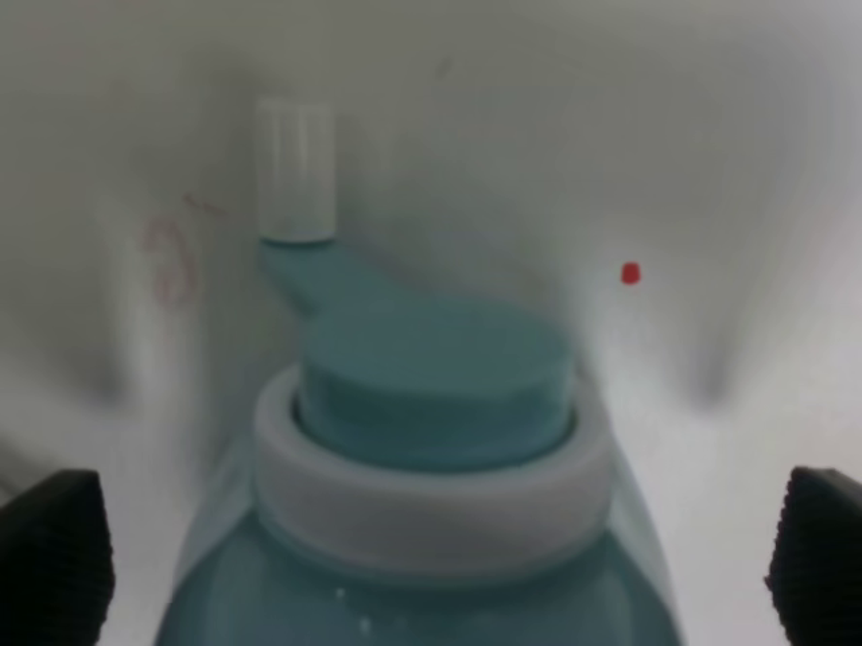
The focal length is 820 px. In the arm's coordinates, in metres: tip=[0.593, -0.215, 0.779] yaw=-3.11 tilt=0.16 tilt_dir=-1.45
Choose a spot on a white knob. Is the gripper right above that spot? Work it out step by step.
White knob: at (294, 167)
Where the gripper would land: (444, 443)
Offset right in the picture: about -0.025 m
Offset up in the picture: about 0.051 m
Picture right, in the arm's axes = (cos(yaw), sin(yaw)) = (cos(-3.11), sin(-3.11)) = (-1.000, -0.032)
Picture up, in the arm's axes = (-sin(yaw), cos(yaw)) = (0.032, -1.000)
Move = offset right * picture right + offset up * picture up = -0.025 * (-1.000, -0.032) + 0.051 * (0.032, -1.000) = (0.027, -0.050) m
New position = tip + move = (0.593, -0.215) + (0.027, -0.050) = (0.620, -0.265) m
Distance to move = sqrt(0.027^2 + (-0.050)^2) = 0.057 m
Lined up (within 0.02 m)? 0.057 >= 0.02, so no
